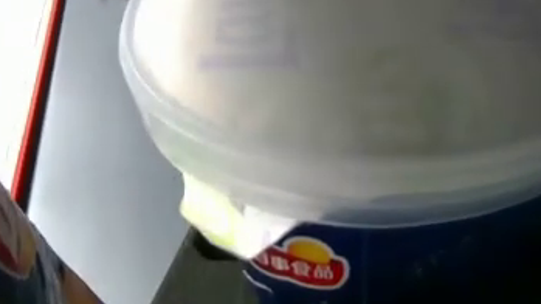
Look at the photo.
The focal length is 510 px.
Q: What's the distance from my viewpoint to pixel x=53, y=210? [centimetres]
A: Approximately 28.4 cm
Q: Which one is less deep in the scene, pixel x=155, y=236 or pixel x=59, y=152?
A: Pixel x=155, y=236
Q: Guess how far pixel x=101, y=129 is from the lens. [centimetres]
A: Approximately 31.7 cm
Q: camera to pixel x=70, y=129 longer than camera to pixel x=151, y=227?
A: Yep
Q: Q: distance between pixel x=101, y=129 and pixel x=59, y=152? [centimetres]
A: Approximately 2.6 cm
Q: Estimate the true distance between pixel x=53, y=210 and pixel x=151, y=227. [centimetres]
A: Approximately 5.6 cm
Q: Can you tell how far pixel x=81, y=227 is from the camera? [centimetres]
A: Approximately 27.5 cm
